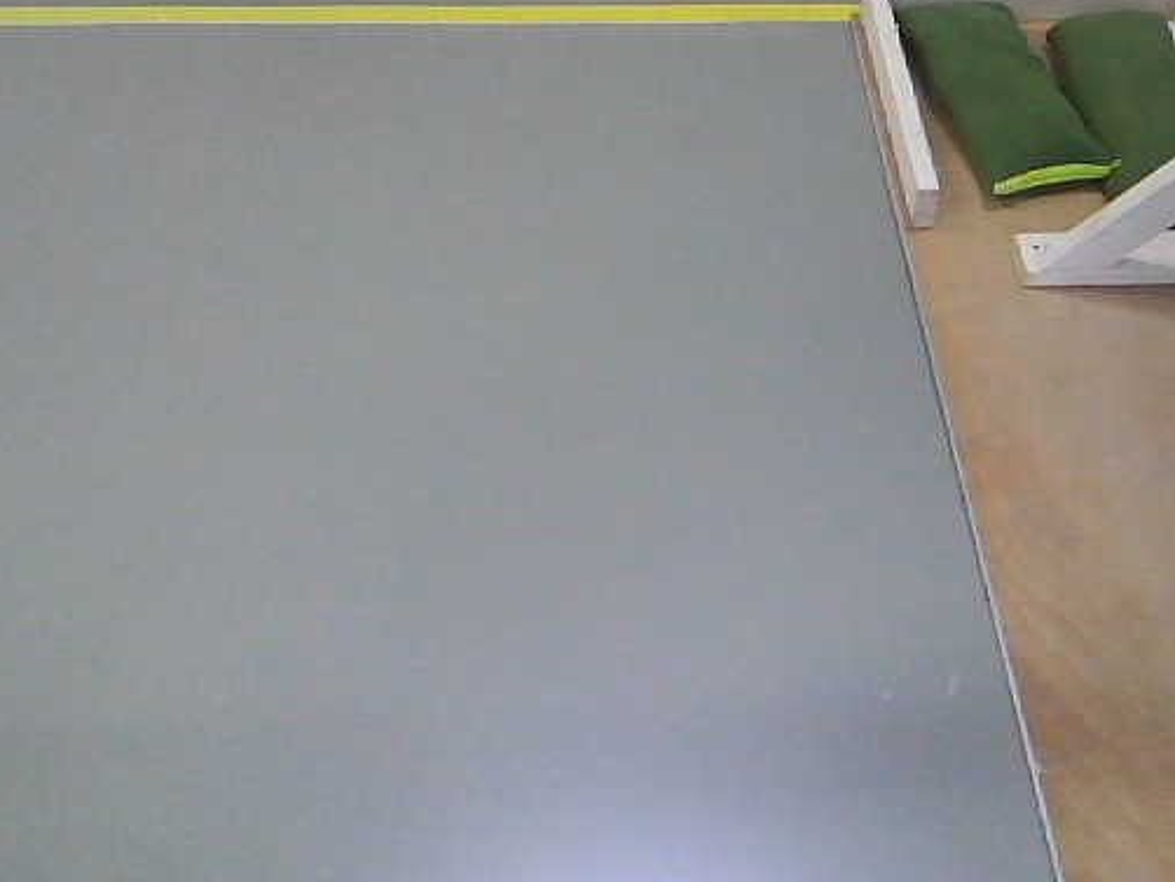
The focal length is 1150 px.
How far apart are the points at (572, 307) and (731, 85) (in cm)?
55.7
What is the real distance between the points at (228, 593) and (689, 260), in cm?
79.0
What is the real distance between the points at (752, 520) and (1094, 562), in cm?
41.8
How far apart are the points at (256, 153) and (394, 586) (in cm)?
89.1
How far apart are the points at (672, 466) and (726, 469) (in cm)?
7.1
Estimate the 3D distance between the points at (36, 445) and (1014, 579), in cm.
128.4
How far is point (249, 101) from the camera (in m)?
2.030
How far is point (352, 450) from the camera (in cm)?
153.4
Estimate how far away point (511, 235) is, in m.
1.782
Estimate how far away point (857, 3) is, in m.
2.067
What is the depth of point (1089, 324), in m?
1.644
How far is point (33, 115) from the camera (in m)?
2.043
